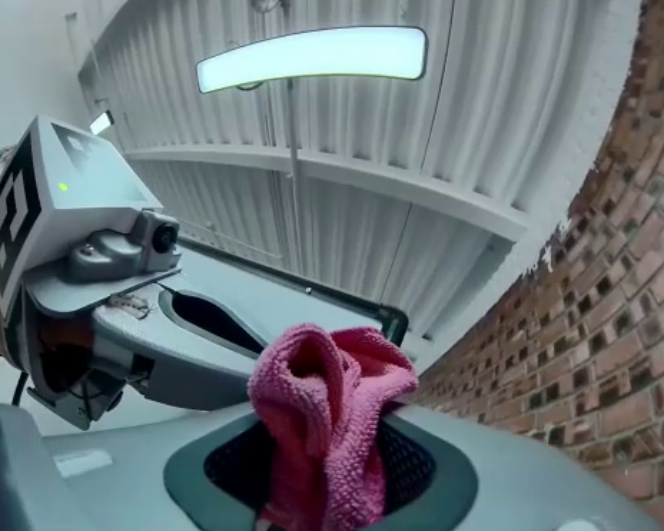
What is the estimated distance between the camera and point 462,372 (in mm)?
863

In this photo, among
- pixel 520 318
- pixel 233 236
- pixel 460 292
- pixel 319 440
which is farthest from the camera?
pixel 233 236

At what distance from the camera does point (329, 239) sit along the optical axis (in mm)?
1712

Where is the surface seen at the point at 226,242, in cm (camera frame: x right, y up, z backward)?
(-130.6, 30.6, -255.9)

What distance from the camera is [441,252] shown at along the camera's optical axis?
51.00 inches

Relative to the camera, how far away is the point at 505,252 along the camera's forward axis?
105.7cm

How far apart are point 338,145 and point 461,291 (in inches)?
48.38

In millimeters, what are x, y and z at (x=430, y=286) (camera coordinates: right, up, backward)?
(711, -145, -1498)

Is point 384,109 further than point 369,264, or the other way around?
point 369,264

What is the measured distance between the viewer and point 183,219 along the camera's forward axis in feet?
9.237

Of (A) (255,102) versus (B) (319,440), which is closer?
(B) (319,440)

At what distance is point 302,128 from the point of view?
123.6 cm

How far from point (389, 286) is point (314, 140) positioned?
1.181m

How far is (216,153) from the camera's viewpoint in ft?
5.016

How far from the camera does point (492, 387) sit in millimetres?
592

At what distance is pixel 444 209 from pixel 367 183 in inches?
16.58

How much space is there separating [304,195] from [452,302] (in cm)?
134.0

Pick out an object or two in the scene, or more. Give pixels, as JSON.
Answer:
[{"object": "pink cloth", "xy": [326, 421]}, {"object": "strip light", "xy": [311, 57]}]
